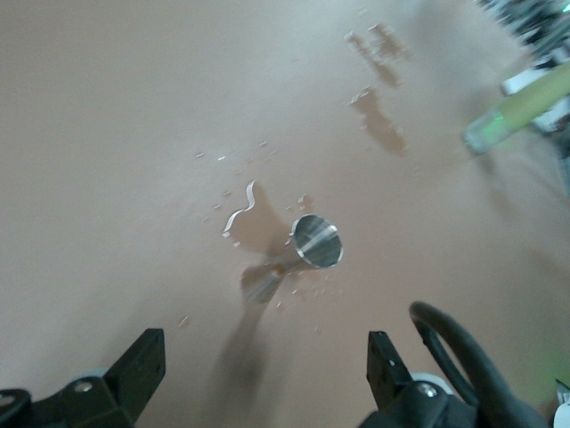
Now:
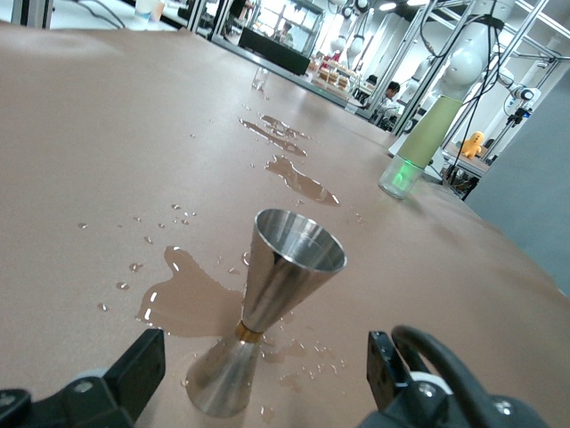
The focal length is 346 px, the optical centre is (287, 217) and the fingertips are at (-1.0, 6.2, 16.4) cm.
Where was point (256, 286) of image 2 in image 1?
[287, 258]
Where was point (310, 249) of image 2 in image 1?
[325, 244]
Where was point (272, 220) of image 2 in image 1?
[303, 224]
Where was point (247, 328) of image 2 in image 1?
[280, 267]
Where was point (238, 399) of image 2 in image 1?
[266, 296]
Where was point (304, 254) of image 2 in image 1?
[317, 249]
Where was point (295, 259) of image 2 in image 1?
[306, 254]
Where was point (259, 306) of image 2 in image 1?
[287, 264]
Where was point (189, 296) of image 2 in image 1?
[256, 222]
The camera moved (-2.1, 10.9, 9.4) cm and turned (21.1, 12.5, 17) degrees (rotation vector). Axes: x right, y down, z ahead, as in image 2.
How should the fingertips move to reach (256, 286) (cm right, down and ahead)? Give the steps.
Match in image 1: (287, 258)
Lens distortion: small
Corrected for the turn = (287, 258) rotated by (-21.1, -12.5, -17) degrees = (241, 411)
Shift in y = 411 - 286 = 125 px
Pixels from centre = 411 - 217 = 194 px
Depth = (focal length · move down - pixels from centre · move ahead) / shift = (346 · 10.9 - 194 · 9.4) / 125 = (3771.4 - 1823.6) / 125 = 1947.8 / 125 = 15.6 cm
Right of the camera = (x - centre x) · depth / focal length = (256 - 287) · 15.6 / 346 = -1.4 cm
Down from the camera = (y - centre y) · depth / focal length = (286 - 217) · 15.6 / 346 = 3.1 cm
From the fingertips = (right, down, depth) - fingertips = (-1.4, 3.1, 15.6) - (-1.0, 6.2, 16.4) = (-0.4, -3.1, -0.8) cm
Between the fingers? no
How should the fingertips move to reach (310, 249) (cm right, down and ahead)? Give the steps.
Match in image 1: (325, 244)
Lens distortion: small
Corrected for the turn = (325, 244) rotated by (-21.1, -12.5, -17) degrees = (277, 378)
Shift in y = 378 - 249 = 129 px
Pixels from centre = 378 - 217 = 161 px
Depth = (focal length · move down - pixels from centre · move ahead) / shift = (346 · 10.9 - 161 · 9.4) / 129 = (3771.4 - 1513.4) / 129 = 2258 / 129 = 17.5 cm
Right of the camera = (x - centre x) · depth / focal length = (310 - 287) · 17.5 / 346 = 1.2 cm
Down from the camera = (y - centre y) · depth / focal length = (249 - 217) · 17.5 / 346 = 1.6 cm
From the fingertips = (right, down, depth) - fingertips = (1.2, 1.6, 17.5) - (-1.0, 6.2, 16.4) = (2.2, -4.6, 1.1) cm
Between the fingers? no
